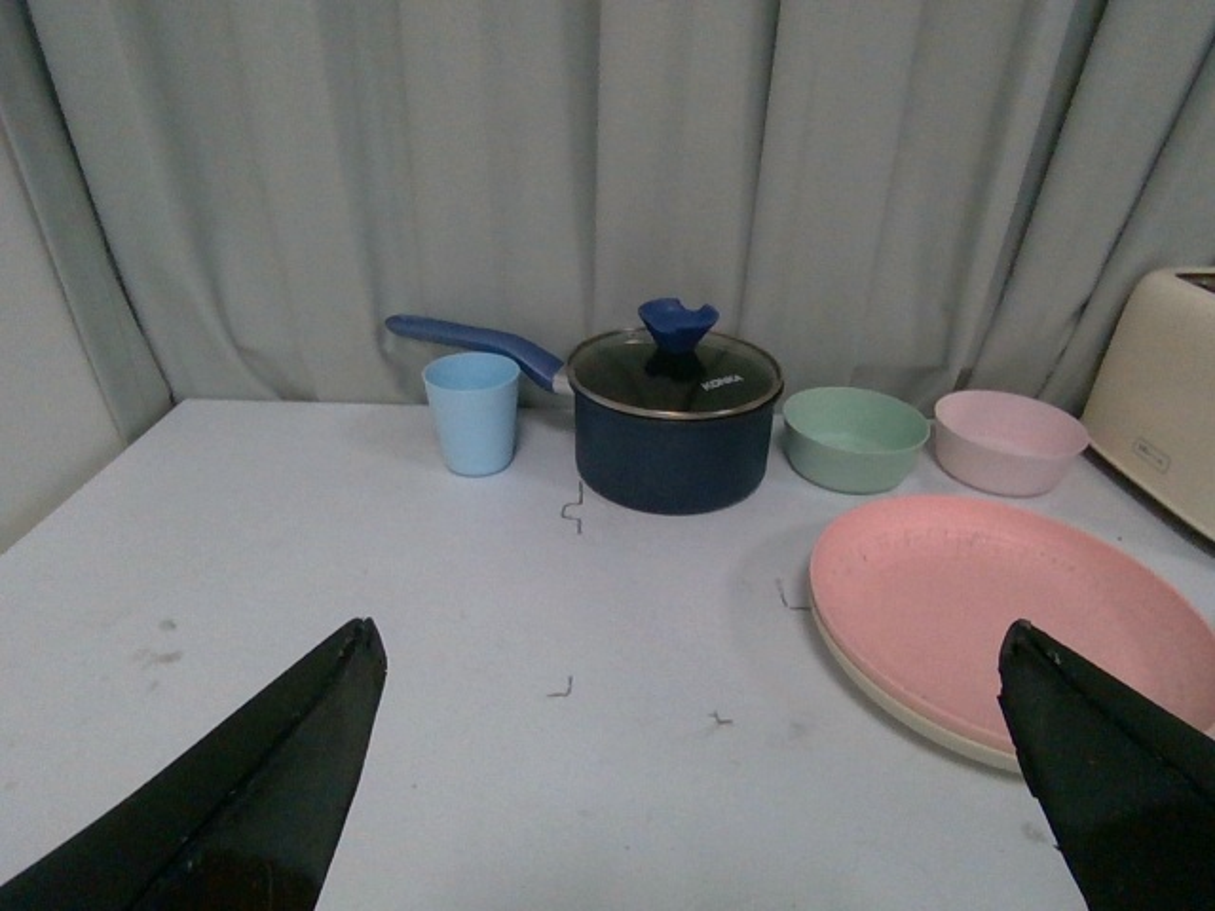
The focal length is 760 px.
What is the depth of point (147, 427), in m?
0.70
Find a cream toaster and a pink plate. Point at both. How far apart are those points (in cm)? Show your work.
Cream toaster: pixel (1149, 412), depth: about 60.2 cm
Pink plate: pixel (921, 579), depth: about 50.8 cm
Gap across the image: about 25.4 cm
Depth gap = 60.2 - 50.8 = 9.4 cm
Distance = sqrt(gap across the image^2 + depth gap^2) = sqrt(25.4^2 + 9.4^2) = 27.1 cm
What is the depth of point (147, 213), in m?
0.61
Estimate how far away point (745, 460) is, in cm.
57.3
